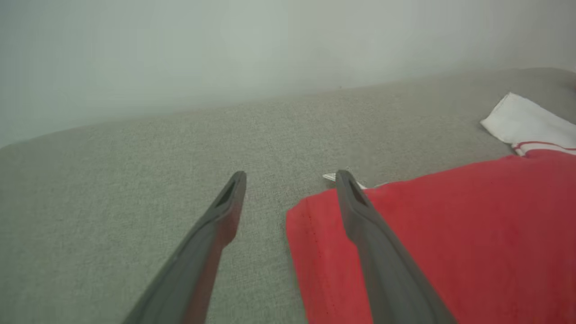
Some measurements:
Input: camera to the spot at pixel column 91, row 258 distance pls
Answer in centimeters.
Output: about 15.2 centimeters
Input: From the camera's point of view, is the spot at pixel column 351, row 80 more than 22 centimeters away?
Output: yes
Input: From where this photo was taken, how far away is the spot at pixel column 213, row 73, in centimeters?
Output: about 37.5 centimeters
